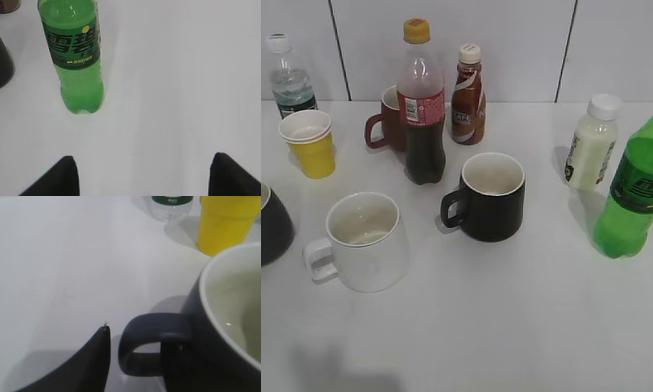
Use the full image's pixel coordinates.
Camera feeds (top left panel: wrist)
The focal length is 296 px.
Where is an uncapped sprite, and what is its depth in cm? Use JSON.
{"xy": [76, 55], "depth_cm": 32.3}
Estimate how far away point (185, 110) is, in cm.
43.0
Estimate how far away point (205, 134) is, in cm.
40.5
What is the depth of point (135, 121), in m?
0.415
